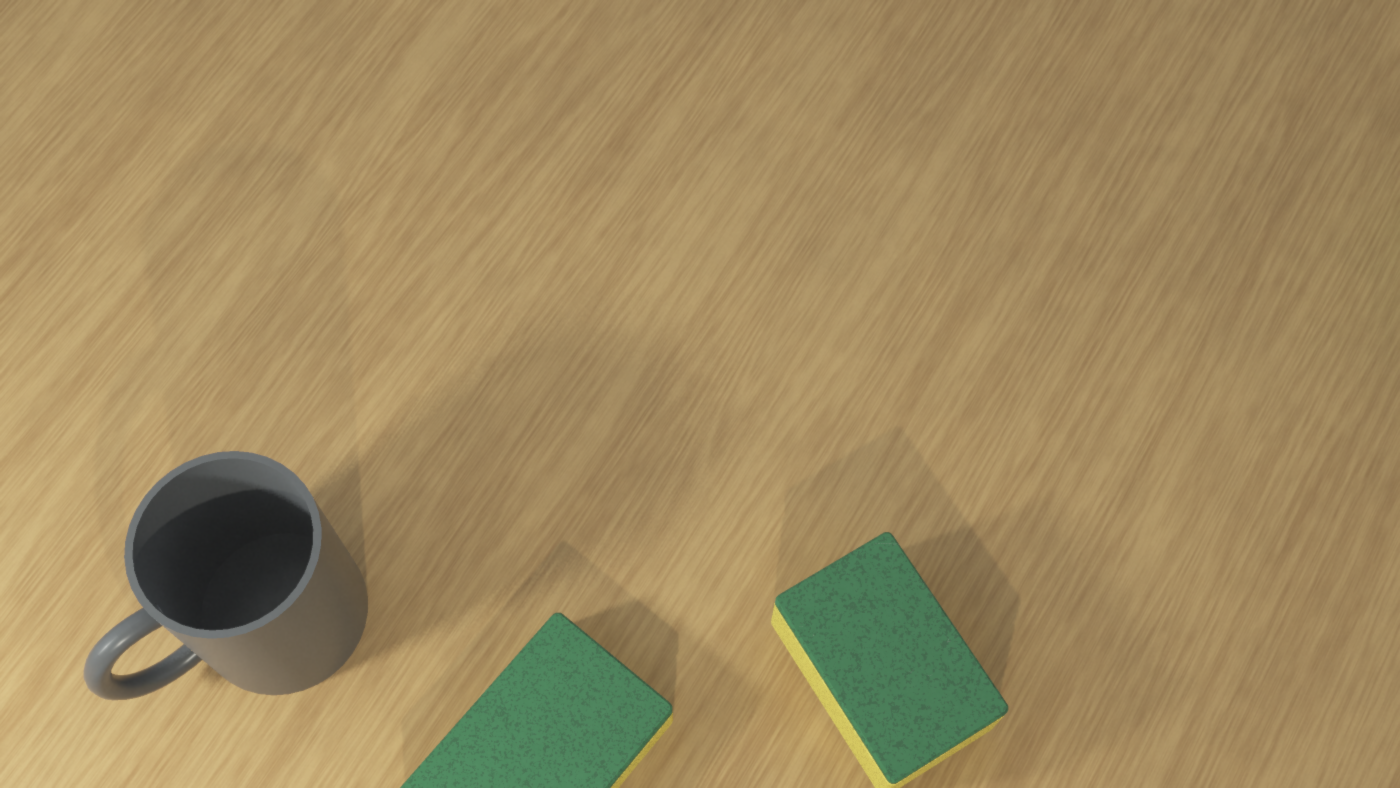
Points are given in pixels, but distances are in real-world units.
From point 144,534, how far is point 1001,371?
37.2cm

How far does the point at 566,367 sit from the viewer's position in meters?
0.736

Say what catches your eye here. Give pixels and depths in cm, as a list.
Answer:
- mug [233, 574]: 69.3 cm

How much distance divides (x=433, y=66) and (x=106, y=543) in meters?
0.274

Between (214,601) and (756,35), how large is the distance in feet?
1.219

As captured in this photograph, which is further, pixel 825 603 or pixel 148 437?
pixel 148 437

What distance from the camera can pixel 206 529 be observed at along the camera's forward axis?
0.662m

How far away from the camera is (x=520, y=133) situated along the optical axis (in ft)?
2.567

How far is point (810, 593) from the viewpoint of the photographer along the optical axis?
2.160ft

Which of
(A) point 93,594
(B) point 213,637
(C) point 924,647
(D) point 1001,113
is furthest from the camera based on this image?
(D) point 1001,113

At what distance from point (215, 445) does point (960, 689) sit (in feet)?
1.113

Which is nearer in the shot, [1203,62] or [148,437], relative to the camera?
[148,437]

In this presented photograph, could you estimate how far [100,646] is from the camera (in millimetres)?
601

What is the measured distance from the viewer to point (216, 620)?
0.685 m

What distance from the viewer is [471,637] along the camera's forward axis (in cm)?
68.8

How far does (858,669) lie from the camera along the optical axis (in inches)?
25.46

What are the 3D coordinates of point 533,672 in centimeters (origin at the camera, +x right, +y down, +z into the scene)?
(-6.7, 11.2, 65.7)

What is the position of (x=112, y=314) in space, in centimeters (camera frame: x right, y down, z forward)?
(-26.8, -3.6, 74.4)
